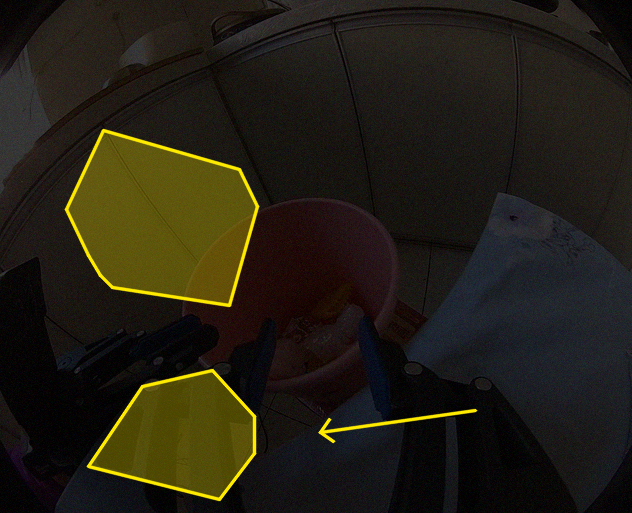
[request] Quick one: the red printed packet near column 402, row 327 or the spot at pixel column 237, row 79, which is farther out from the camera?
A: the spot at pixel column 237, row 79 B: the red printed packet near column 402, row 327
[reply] A
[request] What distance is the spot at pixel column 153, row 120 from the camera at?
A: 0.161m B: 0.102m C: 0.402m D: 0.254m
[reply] C
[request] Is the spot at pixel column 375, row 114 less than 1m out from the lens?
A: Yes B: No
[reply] A
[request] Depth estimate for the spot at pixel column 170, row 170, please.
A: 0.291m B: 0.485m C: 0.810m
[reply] B
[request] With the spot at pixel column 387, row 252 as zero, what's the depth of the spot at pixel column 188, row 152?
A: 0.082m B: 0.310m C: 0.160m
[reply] B
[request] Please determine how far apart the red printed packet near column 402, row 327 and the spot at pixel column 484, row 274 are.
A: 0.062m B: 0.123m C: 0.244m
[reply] C
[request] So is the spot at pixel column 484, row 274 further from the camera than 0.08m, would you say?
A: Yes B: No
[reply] A
